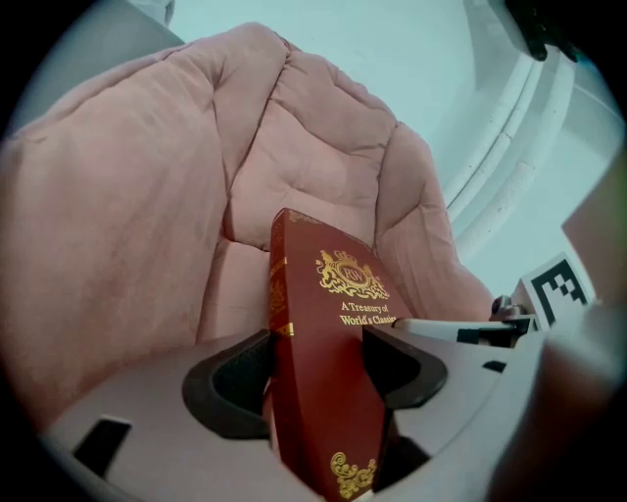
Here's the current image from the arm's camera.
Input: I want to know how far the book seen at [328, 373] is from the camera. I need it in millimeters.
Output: About 68 millimeters from the camera.
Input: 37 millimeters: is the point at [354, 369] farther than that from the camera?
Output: Yes.
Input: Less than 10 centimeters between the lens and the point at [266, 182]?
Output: No.
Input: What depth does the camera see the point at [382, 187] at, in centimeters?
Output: Roughly 36.9 centimeters from the viewpoint.
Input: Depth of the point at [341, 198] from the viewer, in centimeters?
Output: Looks like 33.8 centimeters.
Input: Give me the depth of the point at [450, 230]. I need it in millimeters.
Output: Its depth is about 292 millimeters.
